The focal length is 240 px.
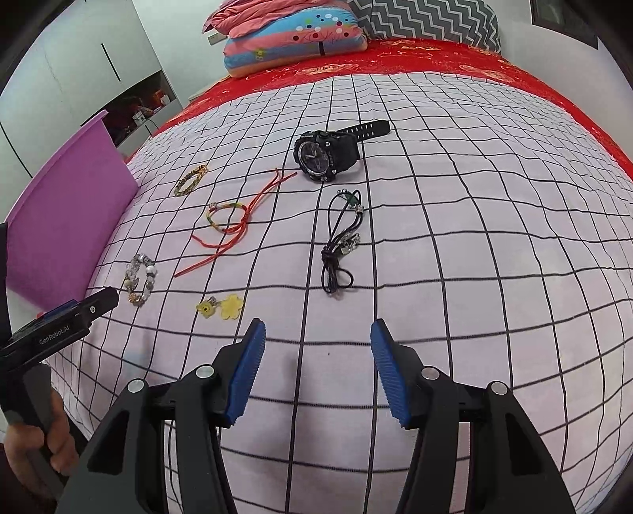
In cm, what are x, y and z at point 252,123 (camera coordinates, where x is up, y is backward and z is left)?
(26.6, -37.3, 12.0)

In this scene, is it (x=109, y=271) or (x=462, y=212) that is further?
(x=109, y=271)

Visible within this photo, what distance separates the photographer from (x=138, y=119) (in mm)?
1379

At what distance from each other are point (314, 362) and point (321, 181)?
0.18 meters

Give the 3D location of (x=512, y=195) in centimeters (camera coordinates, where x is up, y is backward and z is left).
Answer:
(7.0, -16.9, -18.5)

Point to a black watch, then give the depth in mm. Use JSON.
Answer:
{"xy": [326, 154], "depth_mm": 210}

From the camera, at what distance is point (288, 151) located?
27.8 cm

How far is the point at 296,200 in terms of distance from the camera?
231mm

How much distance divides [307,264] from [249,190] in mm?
132

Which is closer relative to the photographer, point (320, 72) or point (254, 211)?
point (254, 211)

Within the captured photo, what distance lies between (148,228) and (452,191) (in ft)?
1.18

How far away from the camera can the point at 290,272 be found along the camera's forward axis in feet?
0.59

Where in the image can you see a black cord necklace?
[340,241]

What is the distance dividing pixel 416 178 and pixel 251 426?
0.805 ft

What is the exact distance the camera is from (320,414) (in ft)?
0.40

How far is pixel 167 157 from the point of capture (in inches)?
15.53

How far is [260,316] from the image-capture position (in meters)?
0.16

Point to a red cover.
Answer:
(415,63)

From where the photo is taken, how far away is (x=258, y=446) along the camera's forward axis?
4.58 inches

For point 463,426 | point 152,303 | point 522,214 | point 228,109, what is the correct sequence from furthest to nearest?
point 228,109, point 152,303, point 522,214, point 463,426
